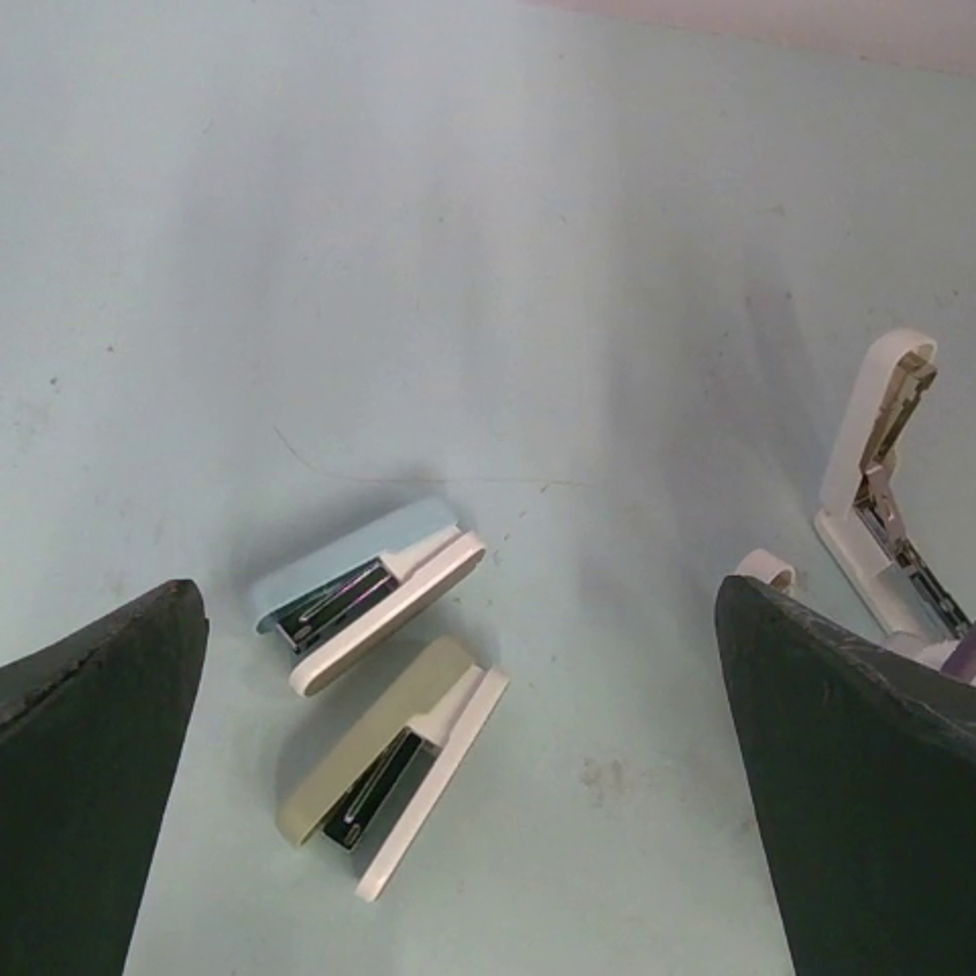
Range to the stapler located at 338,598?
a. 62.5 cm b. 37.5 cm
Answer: b. 37.5 cm
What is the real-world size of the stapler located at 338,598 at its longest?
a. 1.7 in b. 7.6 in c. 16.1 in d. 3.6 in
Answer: d. 3.6 in
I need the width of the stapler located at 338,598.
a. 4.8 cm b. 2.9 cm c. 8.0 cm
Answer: a. 4.8 cm
